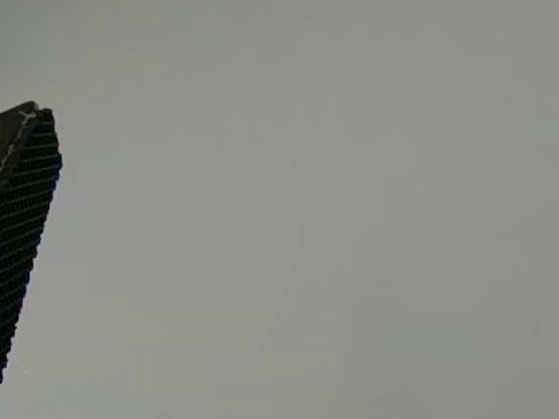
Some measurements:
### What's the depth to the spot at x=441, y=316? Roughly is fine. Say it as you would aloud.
Twenty-nine centimetres.

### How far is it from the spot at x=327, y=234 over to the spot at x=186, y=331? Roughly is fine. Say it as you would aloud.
Six centimetres.

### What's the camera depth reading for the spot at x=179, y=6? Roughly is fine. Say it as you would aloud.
Forty-three centimetres.

